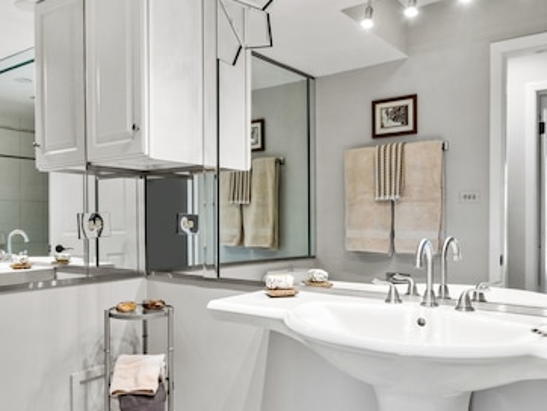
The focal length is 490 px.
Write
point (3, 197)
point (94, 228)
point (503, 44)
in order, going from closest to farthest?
point (503, 44) < point (3, 197) < point (94, 228)

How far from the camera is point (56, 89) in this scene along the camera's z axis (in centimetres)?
218

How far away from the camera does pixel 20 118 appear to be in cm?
210

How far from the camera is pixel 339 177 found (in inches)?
71.2

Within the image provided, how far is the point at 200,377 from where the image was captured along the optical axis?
2.13 meters

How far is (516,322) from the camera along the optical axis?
4.39 feet

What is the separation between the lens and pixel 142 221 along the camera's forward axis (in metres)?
2.39

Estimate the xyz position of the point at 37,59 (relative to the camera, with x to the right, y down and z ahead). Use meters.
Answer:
(-1.05, -0.65, 2.14)

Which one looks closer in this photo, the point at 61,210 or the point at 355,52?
the point at 355,52

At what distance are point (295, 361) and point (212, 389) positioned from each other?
467 millimetres

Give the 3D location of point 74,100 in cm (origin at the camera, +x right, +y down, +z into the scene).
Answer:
(-91, -47, 219)

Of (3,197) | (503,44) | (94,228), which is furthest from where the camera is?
(94,228)

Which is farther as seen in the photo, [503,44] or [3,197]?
[3,197]

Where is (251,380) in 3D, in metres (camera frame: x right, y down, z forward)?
(-0.09, 0.73, 1.98)

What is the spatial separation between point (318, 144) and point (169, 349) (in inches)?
41.5

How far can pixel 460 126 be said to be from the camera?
159 centimetres

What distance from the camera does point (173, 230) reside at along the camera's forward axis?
2.35 metres

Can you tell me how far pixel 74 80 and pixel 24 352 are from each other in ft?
3.93

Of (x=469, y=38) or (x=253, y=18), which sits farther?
(x=253, y=18)

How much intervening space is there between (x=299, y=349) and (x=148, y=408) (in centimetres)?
67

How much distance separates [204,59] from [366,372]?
1.57 metres

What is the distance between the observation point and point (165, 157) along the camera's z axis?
6.59ft

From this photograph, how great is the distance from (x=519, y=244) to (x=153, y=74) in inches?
57.4
